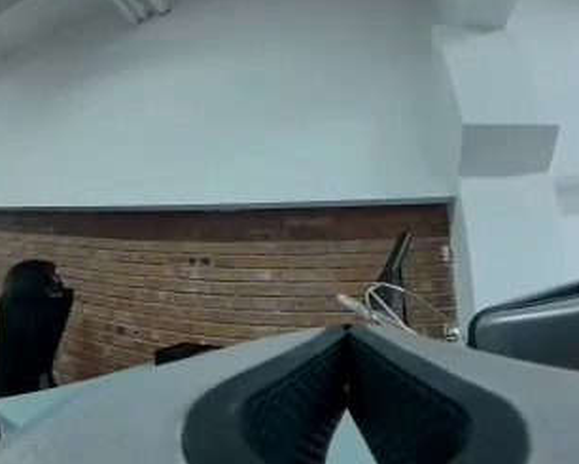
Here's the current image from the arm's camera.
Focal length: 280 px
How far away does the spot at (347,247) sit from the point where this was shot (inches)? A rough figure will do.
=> The depth is 47 in.
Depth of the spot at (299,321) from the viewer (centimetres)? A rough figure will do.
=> Somewhere near 120 cm.
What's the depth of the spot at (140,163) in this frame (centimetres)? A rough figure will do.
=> It's roughly 138 cm from the lens.
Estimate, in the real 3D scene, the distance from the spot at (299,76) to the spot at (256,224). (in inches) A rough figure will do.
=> I get 29 in.
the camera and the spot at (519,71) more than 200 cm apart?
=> Nope
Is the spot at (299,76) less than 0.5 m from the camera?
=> Nope
